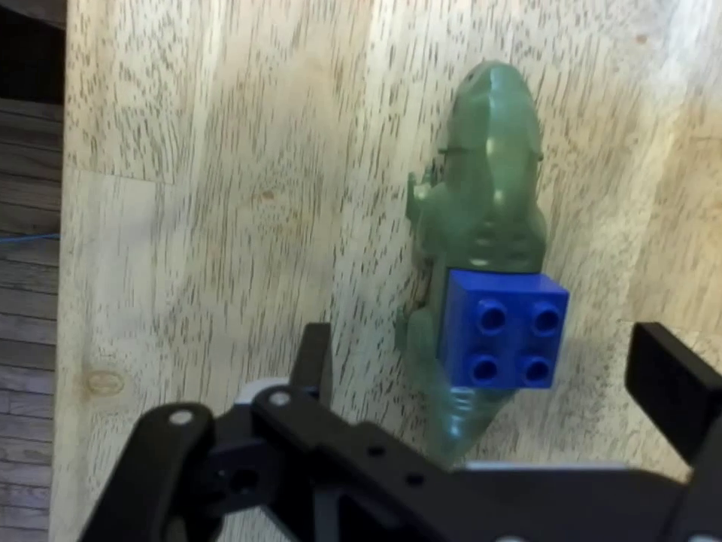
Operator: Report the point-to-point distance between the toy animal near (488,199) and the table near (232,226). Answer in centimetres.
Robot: 10.4
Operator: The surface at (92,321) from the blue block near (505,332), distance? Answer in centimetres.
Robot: 16.7
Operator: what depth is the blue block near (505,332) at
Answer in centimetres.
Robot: 16.3
